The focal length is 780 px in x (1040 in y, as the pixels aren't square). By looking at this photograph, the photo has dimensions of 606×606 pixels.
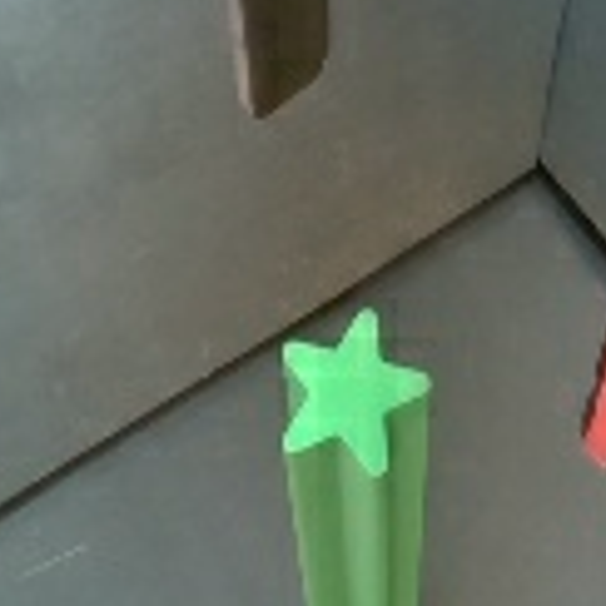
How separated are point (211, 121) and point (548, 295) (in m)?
0.173

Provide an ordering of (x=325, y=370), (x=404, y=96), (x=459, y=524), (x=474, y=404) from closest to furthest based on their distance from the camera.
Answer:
(x=325, y=370)
(x=459, y=524)
(x=474, y=404)
(x=404, y=96)

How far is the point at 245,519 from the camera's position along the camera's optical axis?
0.331 metres

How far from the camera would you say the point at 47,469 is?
0.341 meters

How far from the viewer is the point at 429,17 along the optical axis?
1.267ft

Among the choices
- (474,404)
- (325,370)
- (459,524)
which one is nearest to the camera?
(325,370)

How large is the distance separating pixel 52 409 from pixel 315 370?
0.198 metres

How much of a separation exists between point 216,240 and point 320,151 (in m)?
0.059

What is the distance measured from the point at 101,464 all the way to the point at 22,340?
0.171ft

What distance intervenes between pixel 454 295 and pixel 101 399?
0.169 meters

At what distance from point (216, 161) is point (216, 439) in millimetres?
93

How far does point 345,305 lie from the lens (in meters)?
0.385

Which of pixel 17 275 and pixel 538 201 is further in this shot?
pixel 538 201

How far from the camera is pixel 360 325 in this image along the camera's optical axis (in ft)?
0.602

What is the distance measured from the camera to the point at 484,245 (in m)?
0.396

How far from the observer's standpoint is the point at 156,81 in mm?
349

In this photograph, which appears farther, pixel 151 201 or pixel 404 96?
pixel 404 96

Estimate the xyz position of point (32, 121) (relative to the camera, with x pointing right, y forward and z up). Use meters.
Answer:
(-0.110, 0.335, 0.055)

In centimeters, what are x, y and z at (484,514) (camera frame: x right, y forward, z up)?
(7.7, 32.1, -6.7)

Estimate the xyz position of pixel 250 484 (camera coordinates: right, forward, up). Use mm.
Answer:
(-22, 339, -59)

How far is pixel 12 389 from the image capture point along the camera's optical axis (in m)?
0.337

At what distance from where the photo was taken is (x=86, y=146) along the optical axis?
0.342 metres
